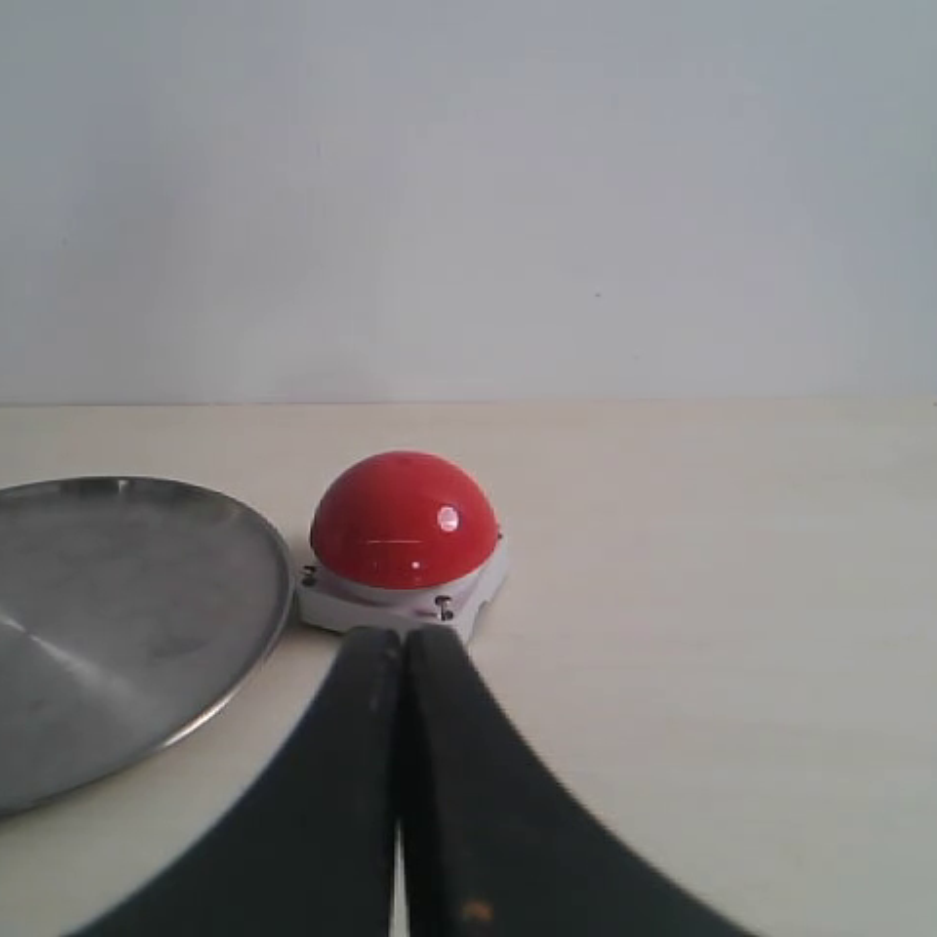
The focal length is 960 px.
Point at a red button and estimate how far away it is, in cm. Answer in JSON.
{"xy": [403, 522], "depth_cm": 45.1}
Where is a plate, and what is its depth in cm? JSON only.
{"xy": [51, 629], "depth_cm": 48.7}
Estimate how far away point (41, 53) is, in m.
0.625
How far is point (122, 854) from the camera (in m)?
0.358
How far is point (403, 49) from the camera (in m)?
0.608
